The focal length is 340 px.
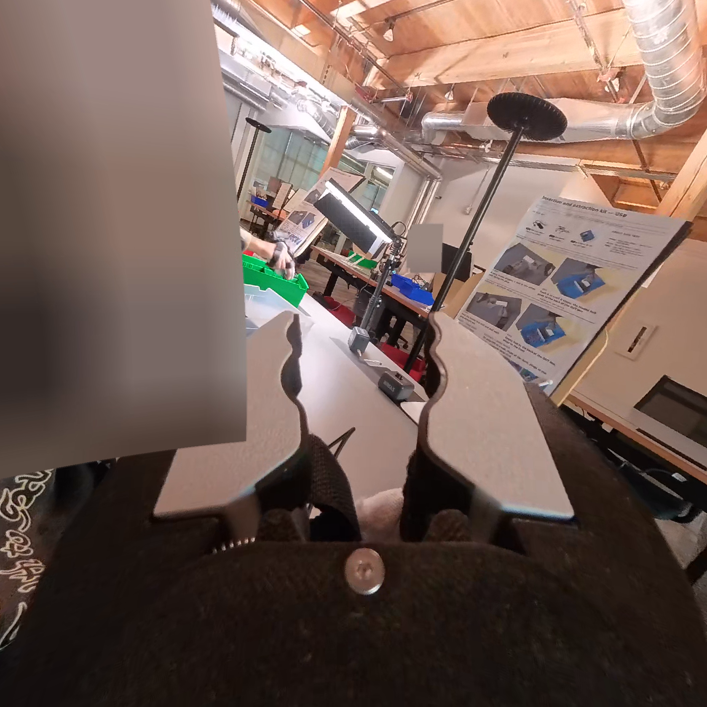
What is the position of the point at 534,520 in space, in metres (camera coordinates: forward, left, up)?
(0.062, -0.033, -0.030)

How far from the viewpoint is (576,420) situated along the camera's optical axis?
1.735 metres

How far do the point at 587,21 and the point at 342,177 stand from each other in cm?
313.0

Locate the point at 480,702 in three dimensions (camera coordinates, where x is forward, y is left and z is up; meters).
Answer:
(0.040, -0.015, -0.040)

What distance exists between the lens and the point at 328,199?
1089 millimetres

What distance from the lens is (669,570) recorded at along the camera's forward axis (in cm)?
5.4

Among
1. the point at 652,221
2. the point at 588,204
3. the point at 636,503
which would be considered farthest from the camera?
the point at 588,204

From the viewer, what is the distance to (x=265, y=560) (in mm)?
53

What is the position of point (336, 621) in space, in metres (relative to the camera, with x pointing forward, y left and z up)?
(0.047, 0.002, -0.035)

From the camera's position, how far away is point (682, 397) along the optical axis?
196.1cm

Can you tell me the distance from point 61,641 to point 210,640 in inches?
0.85

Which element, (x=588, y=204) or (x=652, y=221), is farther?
(x=588, y=204)

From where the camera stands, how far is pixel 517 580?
0.164ft

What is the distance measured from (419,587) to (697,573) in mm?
2315

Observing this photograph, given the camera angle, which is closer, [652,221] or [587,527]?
[587,527]

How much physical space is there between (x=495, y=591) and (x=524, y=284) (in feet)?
2.587

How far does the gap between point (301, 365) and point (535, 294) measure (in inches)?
21.60

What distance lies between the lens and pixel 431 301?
2.686 metres

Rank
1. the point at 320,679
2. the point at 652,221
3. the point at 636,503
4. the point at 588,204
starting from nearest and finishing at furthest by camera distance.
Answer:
the point at 320,679 < the point at 636,503 < the point at 652,221 < the point at 588,204

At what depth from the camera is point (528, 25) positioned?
121.27 inches

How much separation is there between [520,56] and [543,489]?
14.951 ft

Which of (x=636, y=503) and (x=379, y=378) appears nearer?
(x=636, y=503)

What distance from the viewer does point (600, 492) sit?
6.5 centimetres
